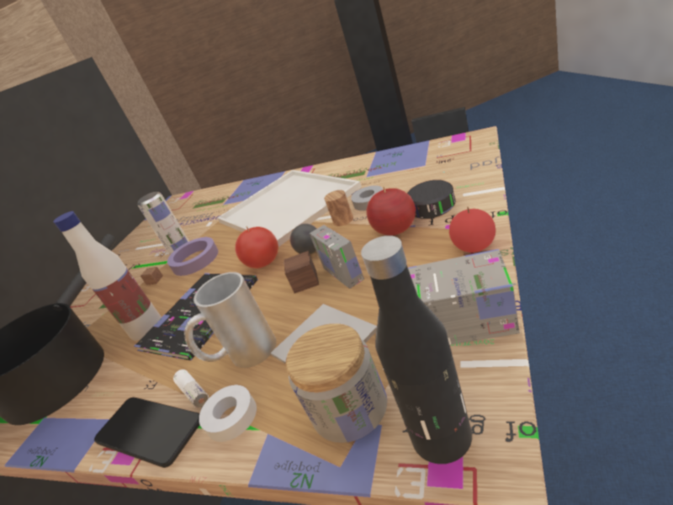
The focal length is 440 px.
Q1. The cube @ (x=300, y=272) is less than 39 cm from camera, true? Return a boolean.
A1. False

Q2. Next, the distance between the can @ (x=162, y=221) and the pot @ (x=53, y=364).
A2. 37.9 cm

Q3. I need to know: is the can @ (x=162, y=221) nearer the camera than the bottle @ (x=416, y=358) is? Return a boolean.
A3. False

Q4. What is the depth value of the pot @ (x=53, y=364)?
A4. 64.9 cm

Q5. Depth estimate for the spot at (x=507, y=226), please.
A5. 68.5 cm

